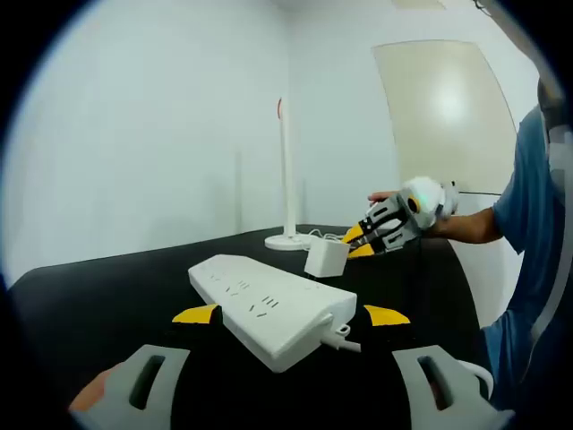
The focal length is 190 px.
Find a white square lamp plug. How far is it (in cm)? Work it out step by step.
Location: (326, 258)
Endpoints: (322, 277), (331, 240)
Apparent size = sqrt((331 - 322)^2 + (277 - 240)^2) = 38 px
True size: about 5.1 cm
Depth = focal length * true size / apparent size = 190 * 5.1 / 38 = 25.5 cm
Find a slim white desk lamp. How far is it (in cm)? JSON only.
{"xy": [286, 179], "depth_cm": 50.3}
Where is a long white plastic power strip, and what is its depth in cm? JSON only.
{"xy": [273, 308], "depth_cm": 12.7}
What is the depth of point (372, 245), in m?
0.27
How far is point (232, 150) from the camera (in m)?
0.66
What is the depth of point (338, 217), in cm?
82.6
